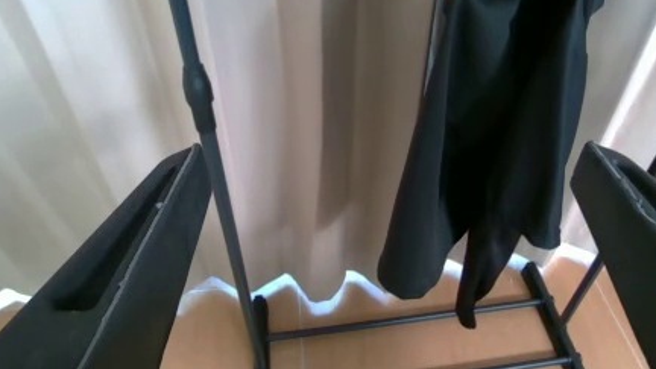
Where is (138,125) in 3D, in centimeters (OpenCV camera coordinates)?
(-35.4, -11.2, 94.6)

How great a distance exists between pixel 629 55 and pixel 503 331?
0.748 meters

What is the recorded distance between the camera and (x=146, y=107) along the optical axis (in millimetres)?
912

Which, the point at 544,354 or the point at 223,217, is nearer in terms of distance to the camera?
the point at 223,217

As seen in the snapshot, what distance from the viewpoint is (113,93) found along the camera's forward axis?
89.0 cm

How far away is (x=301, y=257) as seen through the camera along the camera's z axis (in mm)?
1245

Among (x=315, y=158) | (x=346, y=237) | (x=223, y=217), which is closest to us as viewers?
(x=223, y=217)

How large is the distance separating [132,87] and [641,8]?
2.947 ft

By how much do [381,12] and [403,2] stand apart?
42 millimetres

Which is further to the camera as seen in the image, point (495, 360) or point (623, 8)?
point (495, 360)

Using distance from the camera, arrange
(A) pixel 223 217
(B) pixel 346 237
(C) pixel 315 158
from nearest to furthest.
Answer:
(A) pixel 223 217, (C) pixel 315 158, (B) pixel 346 237

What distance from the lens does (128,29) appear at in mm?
797

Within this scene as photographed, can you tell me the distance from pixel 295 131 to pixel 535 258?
851 millimetres

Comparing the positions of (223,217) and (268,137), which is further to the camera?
(268,137)

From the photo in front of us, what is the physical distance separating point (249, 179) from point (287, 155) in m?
0.107

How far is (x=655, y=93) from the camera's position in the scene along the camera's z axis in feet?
3.110

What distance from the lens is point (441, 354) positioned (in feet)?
4.052

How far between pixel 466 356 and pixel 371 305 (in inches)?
11.10

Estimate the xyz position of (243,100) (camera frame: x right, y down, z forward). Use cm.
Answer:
(-15.2, -15.3, 90.8)

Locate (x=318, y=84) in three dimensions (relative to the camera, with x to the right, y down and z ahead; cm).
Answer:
(-1.6, -17.1, 84.2)

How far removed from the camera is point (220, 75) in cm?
86.4

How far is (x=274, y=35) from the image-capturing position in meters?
0.811

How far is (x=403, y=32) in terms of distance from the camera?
0.820 meters
